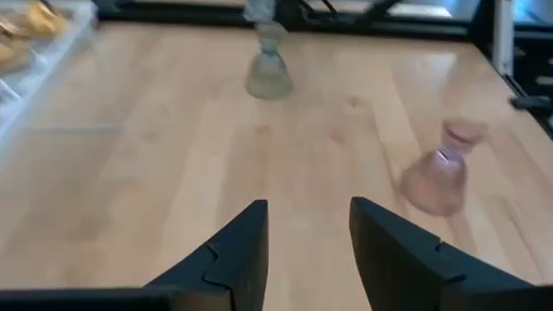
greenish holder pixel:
269,72
